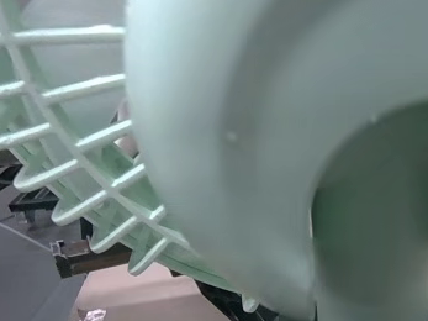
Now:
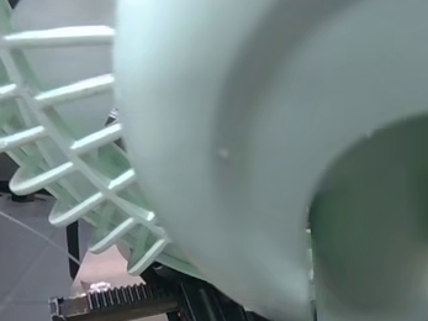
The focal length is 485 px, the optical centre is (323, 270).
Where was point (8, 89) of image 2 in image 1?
moved
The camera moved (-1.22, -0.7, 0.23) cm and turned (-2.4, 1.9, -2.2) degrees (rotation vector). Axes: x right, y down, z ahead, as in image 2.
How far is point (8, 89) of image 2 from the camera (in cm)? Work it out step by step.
Same point in image 1: it moved, so can't triangulate
Depth by eye ~ 6.7 cm
